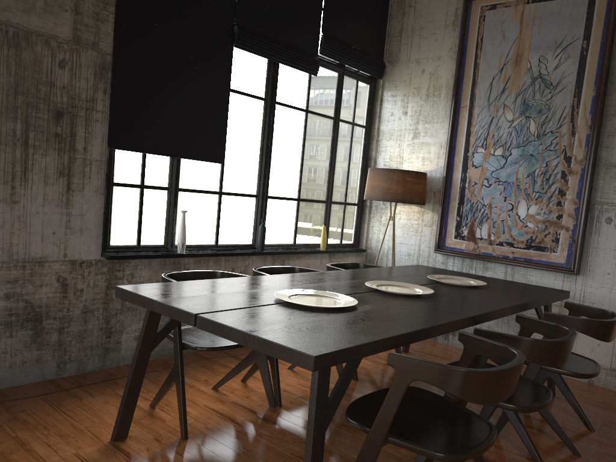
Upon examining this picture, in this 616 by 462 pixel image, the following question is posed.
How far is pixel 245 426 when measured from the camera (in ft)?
12.4

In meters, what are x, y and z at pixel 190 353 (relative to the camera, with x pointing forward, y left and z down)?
(5.27, 1.16, 1.04)

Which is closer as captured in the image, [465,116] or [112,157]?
[112,157]

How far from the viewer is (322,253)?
21.8ft

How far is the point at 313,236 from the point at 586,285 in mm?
3078

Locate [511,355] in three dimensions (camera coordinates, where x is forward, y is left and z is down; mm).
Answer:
(2683, -1022, 542)

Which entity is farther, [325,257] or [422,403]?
[325,257]

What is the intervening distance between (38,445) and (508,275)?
194 inches

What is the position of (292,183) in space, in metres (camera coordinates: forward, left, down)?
(6.22, 0.19, -0.75)

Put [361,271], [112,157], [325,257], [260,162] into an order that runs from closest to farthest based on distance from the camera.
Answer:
[112,157] → [361,271] → [260,162] → [325,257]

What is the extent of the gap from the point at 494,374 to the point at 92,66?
12.1 ft

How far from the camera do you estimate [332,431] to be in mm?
3816

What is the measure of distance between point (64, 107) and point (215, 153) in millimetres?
1495

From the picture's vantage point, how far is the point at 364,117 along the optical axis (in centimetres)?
708

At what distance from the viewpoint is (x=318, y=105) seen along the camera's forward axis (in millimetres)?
6377

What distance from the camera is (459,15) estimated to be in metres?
6.42

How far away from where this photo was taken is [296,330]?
2.60 metres

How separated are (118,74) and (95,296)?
1839 millimetres

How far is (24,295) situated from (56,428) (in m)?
1.11

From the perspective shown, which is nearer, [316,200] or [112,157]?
[112,157]

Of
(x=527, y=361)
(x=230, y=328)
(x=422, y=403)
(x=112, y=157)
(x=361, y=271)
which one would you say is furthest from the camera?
(x=361, y=271)

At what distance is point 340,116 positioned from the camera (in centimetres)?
672

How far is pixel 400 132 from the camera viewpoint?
6.98 m
